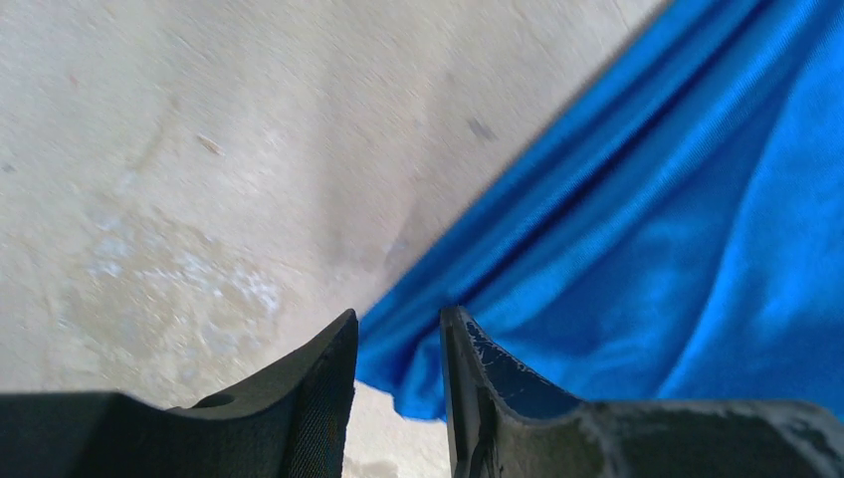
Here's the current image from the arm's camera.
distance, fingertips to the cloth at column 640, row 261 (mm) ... 91
